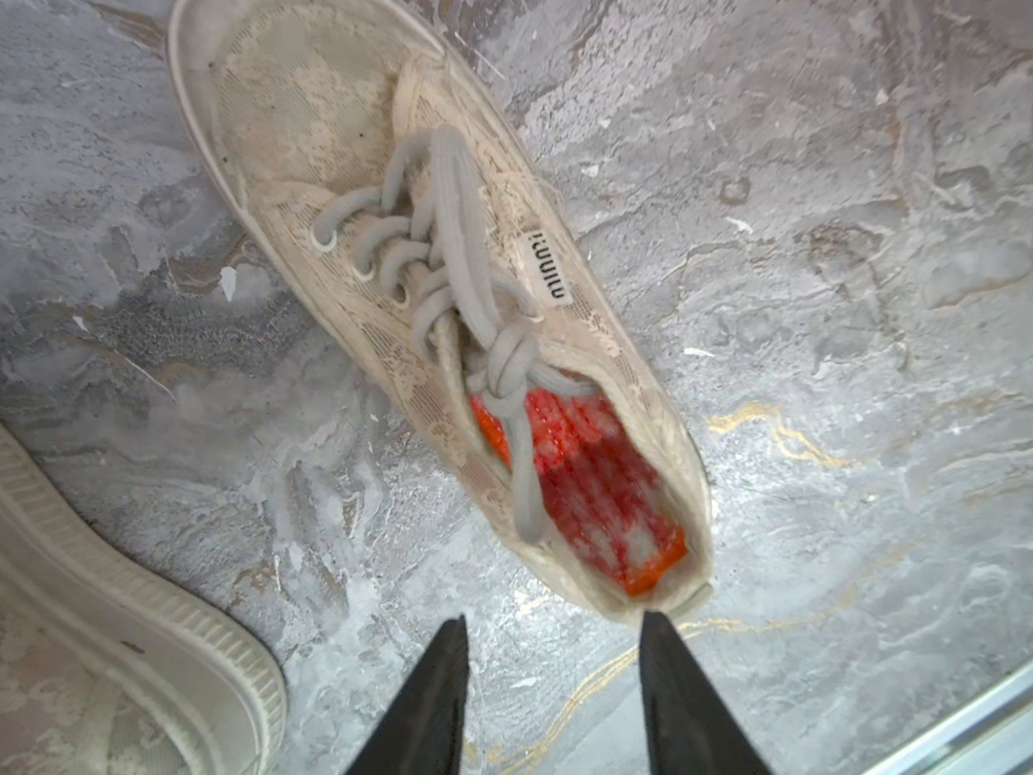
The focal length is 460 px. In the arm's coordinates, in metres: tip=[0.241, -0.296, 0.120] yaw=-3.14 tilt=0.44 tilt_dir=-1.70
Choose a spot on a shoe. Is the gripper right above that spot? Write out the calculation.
Shoe: pixel (76, 668)
Spot straight below the gripper: (540, 489)
Gap right in the image ≈ -0.154 m
Gap up in the image ≈ -0.041 m
Image right, in the arm's axes = (cos(yaw), sin(yaw)) = (cos(-3.14), sin(-3.14)) = (-1.000, -0.002)
Image up, in the arm's axes = (-sin(yaw), cos(yaw)) = (0.002, -1.000)
Move = gap right × image right + gap up × image up = -0.154 × (-1.000, -0.002) + (-0.041) × (0.002, -1.000) = (0.154, 0.041) m
Goal = tip + move = (0.241, -0.296) + (0.154, 0.041) = (0.395, -0.255) m
Length of the move = √(0.154² + 0.041²) = 0.159 m
Lined up (within 0.02 m)? 0.159 ≥ 0.02, so no
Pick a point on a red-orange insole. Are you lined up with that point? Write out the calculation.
Red-orange insole: pixel (600, 482)
Spot straight below the gripper: (540, 489)
Gap right in the image ≈ 0.015 m
Gap up in the image ≈ 0.020 m
Image right, in the arm's axes = (cos(yaw), sin(yaw)) = (cos(-3.14), sin(-3.14)) = (-1.000, -0.002)
Image up, in the arm's axes = (-sin(yaw), cos(yaw)) = (0.002, -1.000)
Move = gap right × image right + gap up × image up = 0.015 × (-1.000, -0.002) + 0.020 × (0.002, -1.000) = (-0.015, -0.020) m
Goal = tip + move = (0.241, -0.296) + (-0.015, -0.020) = (0.226, -0.316) m
Length of the move = √((-0.015)² + (-0.020)²) = 0.025 m
Lined up (within 0.02 m)? 0.025 ≥ 0.02, so no
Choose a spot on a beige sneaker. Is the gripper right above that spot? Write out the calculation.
Beige sneaker: pixel (268, 42)
Spot straight below the gripper: (540, 489)
Gap right in the image ≈ -0.084 m
Gap up in the image ≈ 0.144 m
Image right, in the arm's axes = (cos(yaw), sin(yaw)) = (cos(-3.14), sin(-3.14)) = (-1.000, -0.002)
Image up, in the arm's axes = (-sin(yaw), cos(yaw)) = (0.002, -1.000)
Move = gap right × image right + gap up × image up = -0.084 × (-1.000, -0.002) + 0.144 × (0.002, -1.000) = (0.084, -0.144) m
Goal = tip + move = (0.241, -0.296) + (0.084, -0.144) = (0.325, -0.440) m
Length of the move = √(0.084² + (-0.144)²) = 0.167 m
Lined up (within 0.02 m)? 0.167 ≥ 0.02, so no
